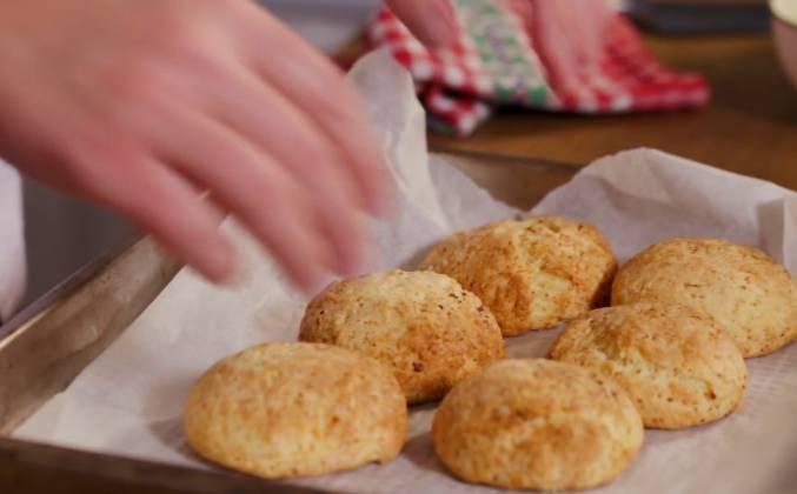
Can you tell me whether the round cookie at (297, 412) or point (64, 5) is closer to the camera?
Point (64, 5).

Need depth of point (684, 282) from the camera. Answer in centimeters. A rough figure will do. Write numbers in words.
Seventy-nine centimetres.

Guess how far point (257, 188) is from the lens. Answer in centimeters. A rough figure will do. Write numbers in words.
Fifty-two centimetres.

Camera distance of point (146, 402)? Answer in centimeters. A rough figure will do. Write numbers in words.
Seventy-three centimetres.

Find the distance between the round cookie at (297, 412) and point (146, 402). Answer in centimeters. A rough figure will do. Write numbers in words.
Eight centimetres.

